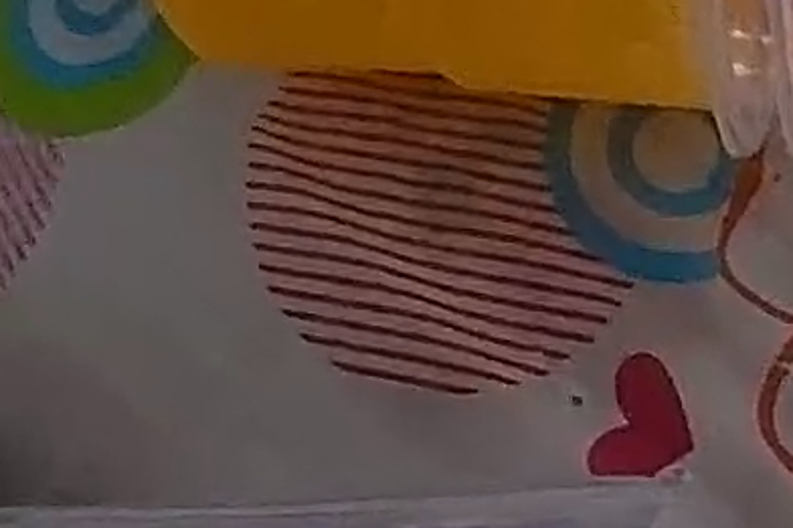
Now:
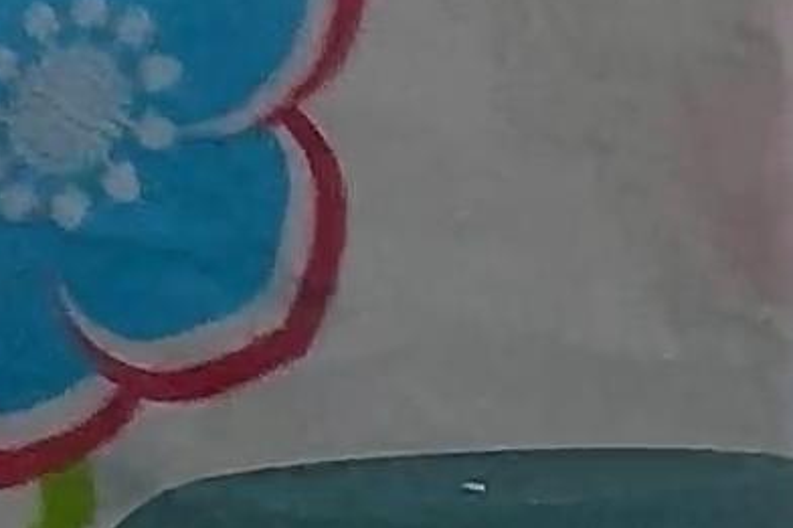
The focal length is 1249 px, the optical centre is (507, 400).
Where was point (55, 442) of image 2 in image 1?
out of view
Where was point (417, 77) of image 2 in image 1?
out of view
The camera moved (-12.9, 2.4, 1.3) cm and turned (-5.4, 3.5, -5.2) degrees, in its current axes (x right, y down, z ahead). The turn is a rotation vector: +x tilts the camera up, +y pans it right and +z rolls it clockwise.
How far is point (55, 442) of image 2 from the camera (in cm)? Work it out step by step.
Same point in image 1: out of view, so can't triangulate
Estimated depth ≈ 15.5 cm
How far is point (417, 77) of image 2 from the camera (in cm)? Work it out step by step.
Same point in image 1: out of view, so can't triangulate
Estimated depth ≈ 15.9 cm
